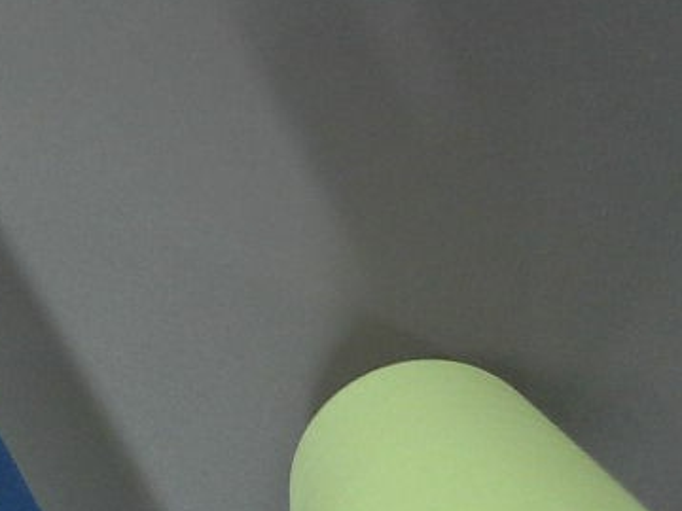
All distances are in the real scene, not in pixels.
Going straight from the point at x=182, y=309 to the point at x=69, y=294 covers 0.026 m.
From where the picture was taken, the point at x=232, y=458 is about 0.205 m away.
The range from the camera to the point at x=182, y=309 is 0.196 m.
